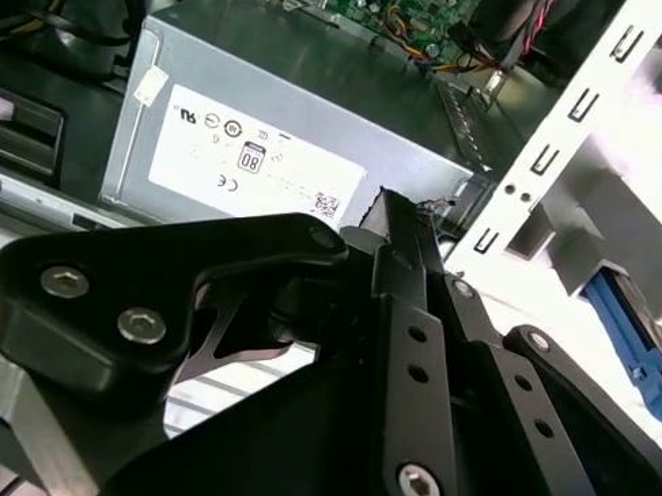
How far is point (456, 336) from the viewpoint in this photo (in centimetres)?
10.8

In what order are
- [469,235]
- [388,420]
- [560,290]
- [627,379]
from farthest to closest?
1. [627,379]
2. [560,290]
3. [469,235]
4. [388,420]

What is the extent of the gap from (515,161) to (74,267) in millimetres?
153

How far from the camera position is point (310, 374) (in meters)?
0.09

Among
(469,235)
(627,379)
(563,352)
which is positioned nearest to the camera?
(563,352)

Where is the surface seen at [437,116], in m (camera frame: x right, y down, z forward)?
(0.050, -0.062, 0.253)

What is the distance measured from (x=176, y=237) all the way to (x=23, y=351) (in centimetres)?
3.1

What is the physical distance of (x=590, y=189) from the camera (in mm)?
366

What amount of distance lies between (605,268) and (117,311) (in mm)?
356

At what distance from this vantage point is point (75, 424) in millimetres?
70

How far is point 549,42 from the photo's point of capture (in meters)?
0.18

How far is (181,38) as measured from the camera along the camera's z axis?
19.1cm

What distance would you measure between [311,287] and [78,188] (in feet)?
0.53

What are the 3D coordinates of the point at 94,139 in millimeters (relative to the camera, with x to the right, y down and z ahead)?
(-127, -59, 296)

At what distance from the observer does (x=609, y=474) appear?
0.299ft

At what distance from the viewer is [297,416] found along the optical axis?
76mm

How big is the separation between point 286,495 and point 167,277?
3.9 cm

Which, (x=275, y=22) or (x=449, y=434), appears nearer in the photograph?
(x=449, y=434)

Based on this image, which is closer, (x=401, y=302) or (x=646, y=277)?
(x=401, y=302)

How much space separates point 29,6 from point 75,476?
1.105 feet

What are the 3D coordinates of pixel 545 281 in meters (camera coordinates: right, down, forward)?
(0.169, 0.027, 0.414)

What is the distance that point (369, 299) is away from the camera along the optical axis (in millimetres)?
105

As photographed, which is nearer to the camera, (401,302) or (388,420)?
(388,420)
